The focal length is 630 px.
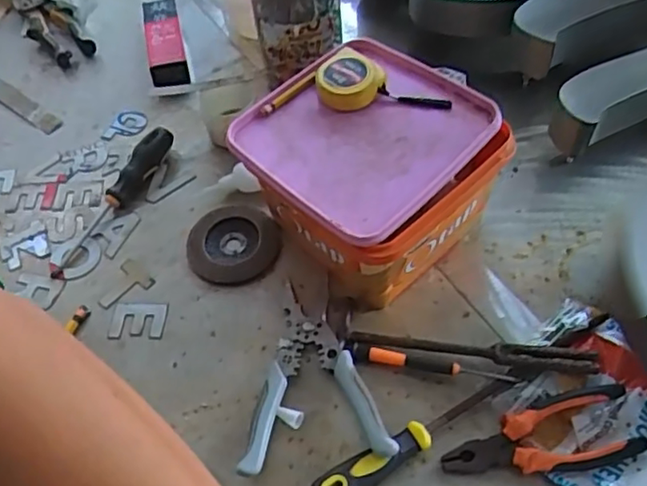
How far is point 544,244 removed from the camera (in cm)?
64.1

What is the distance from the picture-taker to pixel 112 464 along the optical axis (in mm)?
233

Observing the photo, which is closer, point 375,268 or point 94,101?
point 375,268

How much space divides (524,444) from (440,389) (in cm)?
8.1

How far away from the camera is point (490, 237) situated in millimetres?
644

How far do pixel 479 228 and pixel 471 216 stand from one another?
25 mm

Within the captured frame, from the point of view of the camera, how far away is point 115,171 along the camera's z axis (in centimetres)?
72.3

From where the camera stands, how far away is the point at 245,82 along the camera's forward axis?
74.4 cm

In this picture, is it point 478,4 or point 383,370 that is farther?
point 478,4

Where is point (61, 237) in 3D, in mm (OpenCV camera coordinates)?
(-285, -6, 687)

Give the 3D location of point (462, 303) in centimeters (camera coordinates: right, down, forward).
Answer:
(13.3, 5.8, 60.6)

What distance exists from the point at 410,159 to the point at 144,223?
0.306m

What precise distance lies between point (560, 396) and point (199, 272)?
0.357 metres

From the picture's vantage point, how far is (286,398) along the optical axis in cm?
57.5

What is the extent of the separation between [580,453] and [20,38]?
2.829 ft

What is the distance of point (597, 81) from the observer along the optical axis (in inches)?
24.99

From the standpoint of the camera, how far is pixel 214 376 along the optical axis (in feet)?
1.914

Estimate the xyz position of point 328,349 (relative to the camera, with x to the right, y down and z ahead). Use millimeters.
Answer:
(5, 97, 578)

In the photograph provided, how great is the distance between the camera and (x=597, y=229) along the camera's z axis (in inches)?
25.60

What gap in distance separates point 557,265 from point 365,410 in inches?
9.86

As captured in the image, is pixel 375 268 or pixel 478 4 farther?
pixel 478 4

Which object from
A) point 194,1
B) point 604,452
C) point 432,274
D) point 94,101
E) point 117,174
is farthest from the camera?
point 194,1

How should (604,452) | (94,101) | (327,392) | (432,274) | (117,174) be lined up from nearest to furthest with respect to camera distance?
1. (604,452)
2. (327,392)
3. (432,274)
4. (117,174)
5. (94,101)
